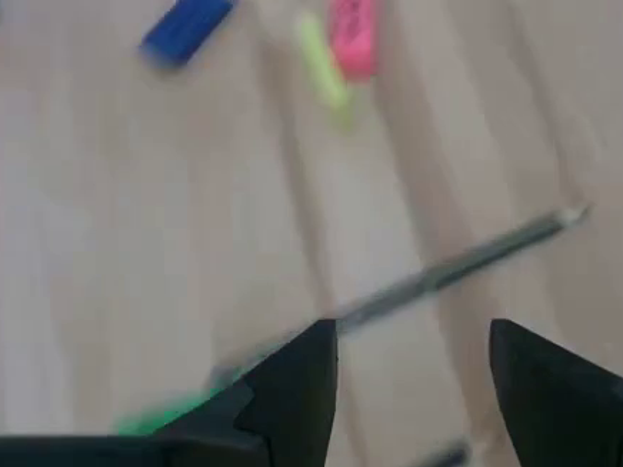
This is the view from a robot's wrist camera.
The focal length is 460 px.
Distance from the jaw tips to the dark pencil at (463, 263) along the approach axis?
8 cm
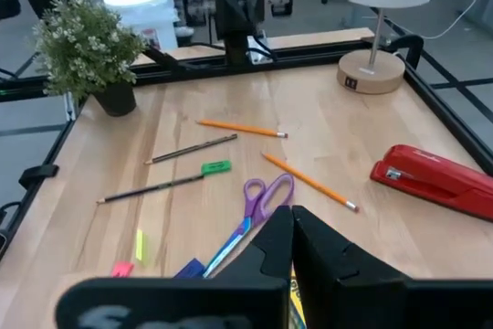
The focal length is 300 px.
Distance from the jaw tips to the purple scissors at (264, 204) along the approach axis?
30 cm
